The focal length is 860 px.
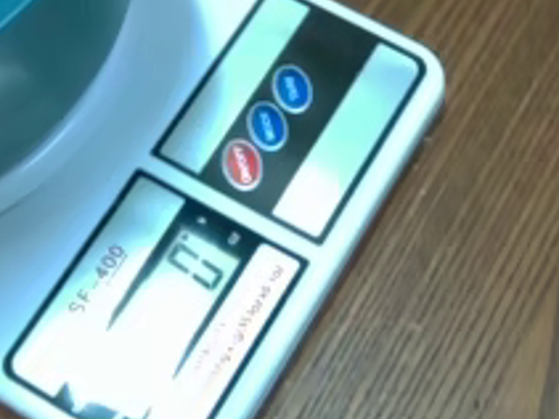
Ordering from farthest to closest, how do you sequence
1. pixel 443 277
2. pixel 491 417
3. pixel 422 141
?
pixel 422 141 > pixel 443 277 > pixel 491 417

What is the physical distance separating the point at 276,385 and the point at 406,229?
0.198 ft

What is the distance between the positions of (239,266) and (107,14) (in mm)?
73

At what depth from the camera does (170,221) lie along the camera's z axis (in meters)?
0.24

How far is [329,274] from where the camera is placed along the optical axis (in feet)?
0.77

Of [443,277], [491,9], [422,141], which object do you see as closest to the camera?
[443,277]

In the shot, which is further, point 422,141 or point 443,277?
point 422,141

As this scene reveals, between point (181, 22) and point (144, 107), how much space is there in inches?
1.23

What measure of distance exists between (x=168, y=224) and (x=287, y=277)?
0.04 meters

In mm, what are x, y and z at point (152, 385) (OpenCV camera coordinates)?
(-33, 46, 221)

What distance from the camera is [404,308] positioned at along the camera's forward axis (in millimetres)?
243

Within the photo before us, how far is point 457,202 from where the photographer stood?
25.8 centimetres

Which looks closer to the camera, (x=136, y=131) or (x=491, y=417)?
(x=491, y=417)

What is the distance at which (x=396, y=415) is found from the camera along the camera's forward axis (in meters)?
0.23

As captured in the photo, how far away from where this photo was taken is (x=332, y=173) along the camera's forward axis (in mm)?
247

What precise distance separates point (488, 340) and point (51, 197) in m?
0.13

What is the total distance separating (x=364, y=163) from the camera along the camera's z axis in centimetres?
24.8

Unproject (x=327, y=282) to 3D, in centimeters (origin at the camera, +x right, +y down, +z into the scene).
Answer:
(1.3, 2.0, 23.5)

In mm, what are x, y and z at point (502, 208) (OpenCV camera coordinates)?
(66, 0, 256)

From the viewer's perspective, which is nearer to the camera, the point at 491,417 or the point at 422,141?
the point at 491,417

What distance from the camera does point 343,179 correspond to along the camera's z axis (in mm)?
246

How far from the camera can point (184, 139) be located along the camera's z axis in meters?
0.25
